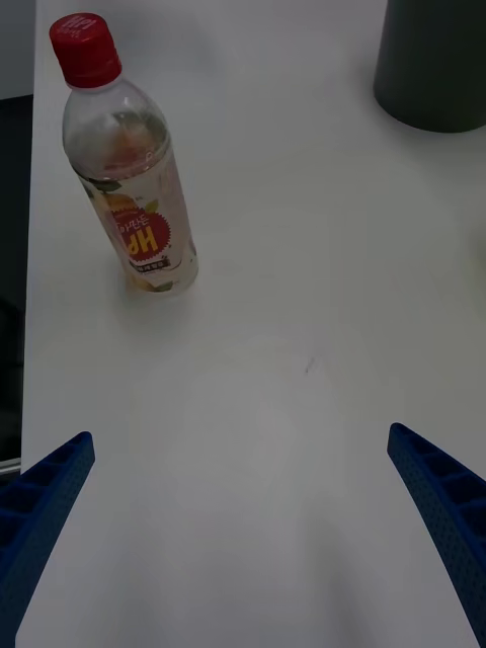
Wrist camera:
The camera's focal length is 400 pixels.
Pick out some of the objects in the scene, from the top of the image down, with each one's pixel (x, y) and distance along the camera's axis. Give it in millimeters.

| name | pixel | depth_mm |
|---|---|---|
| dark green cylindrical container | [430, 74] | 404 |
| plastic bottle with red cap | [117, 142] | 227 |

